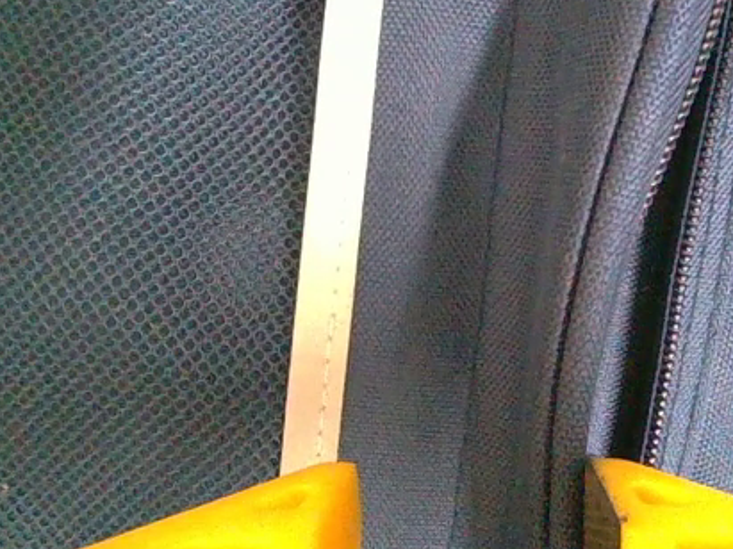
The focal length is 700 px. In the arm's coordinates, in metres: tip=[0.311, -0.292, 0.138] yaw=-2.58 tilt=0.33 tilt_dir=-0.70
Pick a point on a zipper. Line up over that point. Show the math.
Zipper: pixel (685, 166)
Where the gripper would land: (478, 441)
Error right in the image ≈ 0.031 m
Error up in the image ≈ 0.043 m
Image right, in the arm's axes = (cos(yaw), sin(yaw)) = (cos(-2.58), sin(-2.58)) = (-0.846, -0.533)
Image up, in the arm's axes = (-sin(yaw), cos(yaw)) = (0.533, -0.846)
Move = error right * image right + error up * image up = 0.031 * (-0.846, -0.533) + 0.043 * (0.533, -0.846) = (-0.003, -0.053) m
Target = tip + move = (0.311, -0.292) + (-0.003, -0.053) = (0.308, -0.345) m
Length of the move = sqrt((-0.003)^2 + (-0.053)^2) = 0.053 m
Lined up to begin with (within 0.02 m)? 0.053 >= 0.02, so no
